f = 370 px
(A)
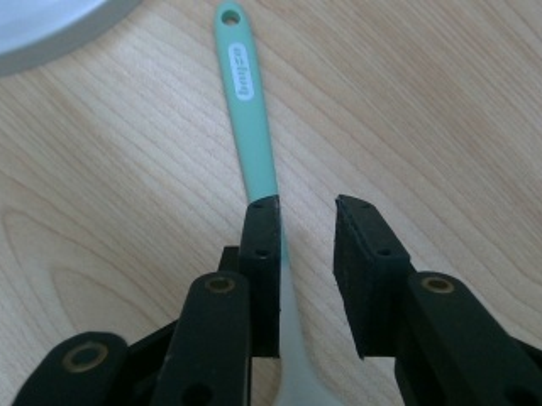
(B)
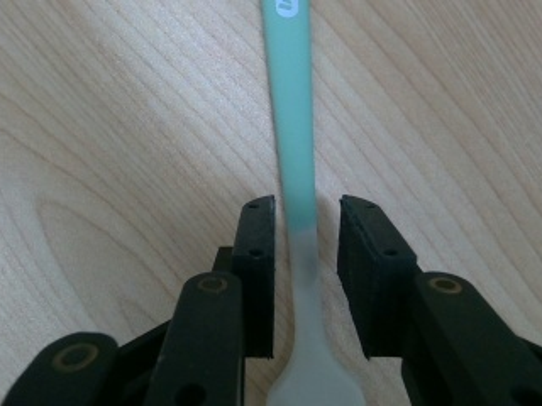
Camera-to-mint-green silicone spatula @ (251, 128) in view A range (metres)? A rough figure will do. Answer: The range from the camera to the mint-green silicone spatula @ (251, 128) in view A is 0.14 metres.
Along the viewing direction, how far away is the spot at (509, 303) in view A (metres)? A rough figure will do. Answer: Seen from the camera, the spot at (509, 303) in view A lies at a depth of 0.14 metres.
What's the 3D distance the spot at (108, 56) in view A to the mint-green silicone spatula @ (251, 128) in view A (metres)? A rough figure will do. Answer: The direct distance between the spot at (108, 56) in view A and the mint-green silicone spatula @ (251, 128) in view A works out to 0.07 metres.
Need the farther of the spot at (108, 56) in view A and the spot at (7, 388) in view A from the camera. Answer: Depth comparison of the spot at (108, 56) in view A and the spot at (7, 388) in view A: the farther is the spot at (108, 56) in view A.
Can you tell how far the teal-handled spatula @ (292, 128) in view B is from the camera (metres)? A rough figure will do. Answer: The teal-handled spatula @ (292, 128) in view B is at a depth of 0.12 metres.
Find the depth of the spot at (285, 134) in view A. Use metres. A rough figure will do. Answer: The distance from the camera to the spot at (285, 134) in view A is 0.15 metres.
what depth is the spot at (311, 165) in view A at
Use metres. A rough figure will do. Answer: By my estimate, the spot at (311, 165) in view A is 0.15 metres from the camera.
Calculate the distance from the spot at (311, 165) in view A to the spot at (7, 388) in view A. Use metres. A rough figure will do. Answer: Taking depth into account, the spot at (311, 165) in view A and the spot at (7, 388) in view A are 0.13 metres apart.
